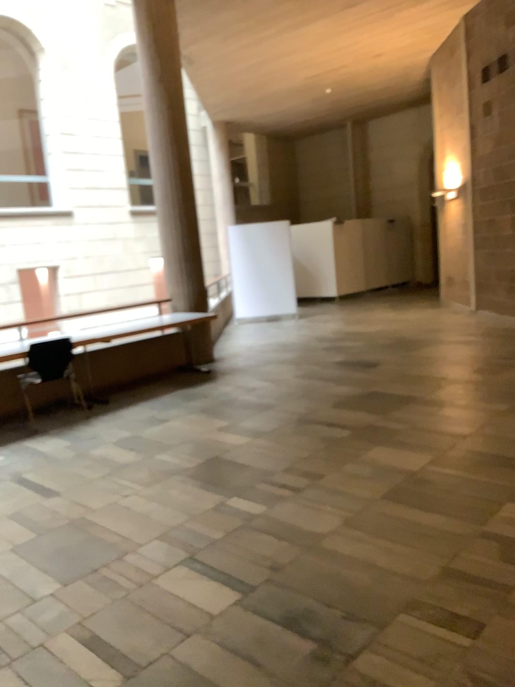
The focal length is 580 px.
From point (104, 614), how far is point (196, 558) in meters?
0.52

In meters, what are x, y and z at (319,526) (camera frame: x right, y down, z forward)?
(0.32, 0.97, 3.05)

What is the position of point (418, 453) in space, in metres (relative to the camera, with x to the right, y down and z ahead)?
(1.08, 0.75, 3.90)

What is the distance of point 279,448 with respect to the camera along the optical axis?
4.26 metres

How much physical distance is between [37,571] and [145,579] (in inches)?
23.1

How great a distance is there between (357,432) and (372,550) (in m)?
1.71

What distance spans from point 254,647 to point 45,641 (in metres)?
0.85

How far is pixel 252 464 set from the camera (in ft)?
13.1

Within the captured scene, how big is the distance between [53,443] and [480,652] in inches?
148

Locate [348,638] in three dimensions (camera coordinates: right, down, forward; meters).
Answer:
(0.34, 1.11, 2.16)

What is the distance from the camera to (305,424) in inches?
186

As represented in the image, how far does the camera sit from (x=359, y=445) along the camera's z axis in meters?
4.16

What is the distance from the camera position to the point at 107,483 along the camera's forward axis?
388 cm

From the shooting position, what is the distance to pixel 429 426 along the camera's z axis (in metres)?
4.39

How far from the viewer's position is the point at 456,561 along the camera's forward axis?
2605 millimetres

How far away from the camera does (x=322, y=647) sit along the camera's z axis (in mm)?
2131

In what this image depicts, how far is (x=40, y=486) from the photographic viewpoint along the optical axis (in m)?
3.94
